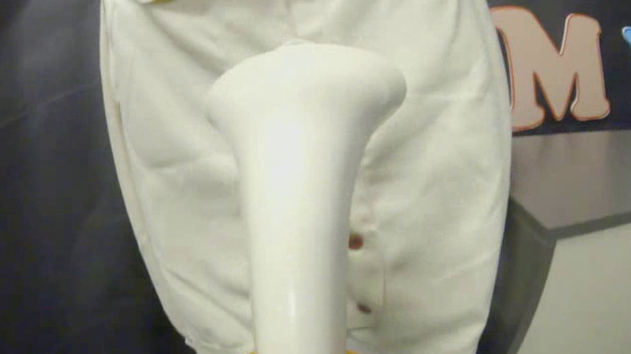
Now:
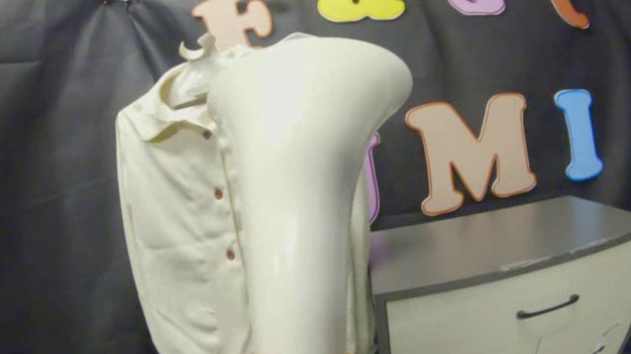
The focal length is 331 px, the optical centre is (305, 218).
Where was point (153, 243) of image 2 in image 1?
[160, 158]
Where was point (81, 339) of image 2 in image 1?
[66, 314]
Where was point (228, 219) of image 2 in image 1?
hidden
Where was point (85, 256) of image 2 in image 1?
[60, 196]
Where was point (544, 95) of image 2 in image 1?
[614, 26]
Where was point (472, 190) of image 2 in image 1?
[554, 107]
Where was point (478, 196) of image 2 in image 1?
[558, 115]
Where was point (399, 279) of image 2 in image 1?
[554, 212]
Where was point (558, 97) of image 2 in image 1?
[625, 31]
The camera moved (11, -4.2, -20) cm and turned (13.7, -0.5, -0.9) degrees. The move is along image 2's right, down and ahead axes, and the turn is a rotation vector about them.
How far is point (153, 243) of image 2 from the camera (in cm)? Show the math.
Same point in image 1: (160, 158)
Lens distortion: too large to triangulate
Estimated depth ≈ 50.6 cm
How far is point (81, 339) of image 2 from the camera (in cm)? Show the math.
Same point in image 1: (66, 314)
Lens distortion: too large to triangulate
Estimated depth ≈ 55.2 cm
